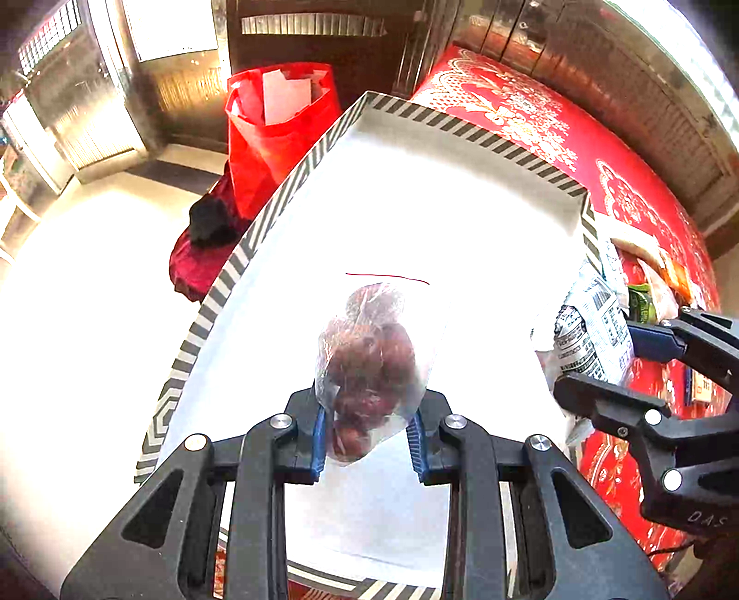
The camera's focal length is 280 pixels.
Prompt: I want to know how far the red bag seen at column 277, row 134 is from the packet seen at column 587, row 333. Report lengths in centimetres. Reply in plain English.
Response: Measured point to point, the red bag seen at column 277, row 134 and the packet seen at column 587, row 333 are 40.8 cm apart.

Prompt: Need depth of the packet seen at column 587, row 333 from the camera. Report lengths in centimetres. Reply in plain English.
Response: Seen from the camera, the packet seen at column 587, row 333 lies at a depth of 9.4 cm.

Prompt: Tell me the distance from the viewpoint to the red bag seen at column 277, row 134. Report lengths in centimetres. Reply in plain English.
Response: In this image, the depth of the red bag seen at column 277, row 134 is roughly 33.5 cm.

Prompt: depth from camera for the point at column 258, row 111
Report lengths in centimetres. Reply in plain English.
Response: In camera coordinates, the point at column 258, row 111 has a depth of 47.2 cm.

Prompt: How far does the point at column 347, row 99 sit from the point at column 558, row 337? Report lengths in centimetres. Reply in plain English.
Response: Straight-line distance, the point at column 558, row 337 to the point at column 347, row 99: 60.5 cm.

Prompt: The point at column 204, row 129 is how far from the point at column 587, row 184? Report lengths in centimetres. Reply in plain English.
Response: From the point at column 587, row 184 to the point at column 204, row 129 it is 162.3 cm.

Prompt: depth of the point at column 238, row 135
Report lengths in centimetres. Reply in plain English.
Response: In camera coordinates, the point at column 238, row 135 has a depth of 45.8 cm.

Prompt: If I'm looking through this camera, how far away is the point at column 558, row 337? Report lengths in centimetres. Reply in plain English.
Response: The point at column 558, row 337 appears at a camera distance of 9.7 cm.

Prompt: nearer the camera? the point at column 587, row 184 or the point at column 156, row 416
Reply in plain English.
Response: Of the point at column 587, row 184 and the point at column 156, row 416, the camera is closer to the point at column 156, row 416.

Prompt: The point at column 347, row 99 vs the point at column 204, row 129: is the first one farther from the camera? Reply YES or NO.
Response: NO

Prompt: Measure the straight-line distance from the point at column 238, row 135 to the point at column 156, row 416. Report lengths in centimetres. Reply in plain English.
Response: The segment joining the point at column 238, row 135 and the point at column 156, row 416 has a length of 54.8 cm.

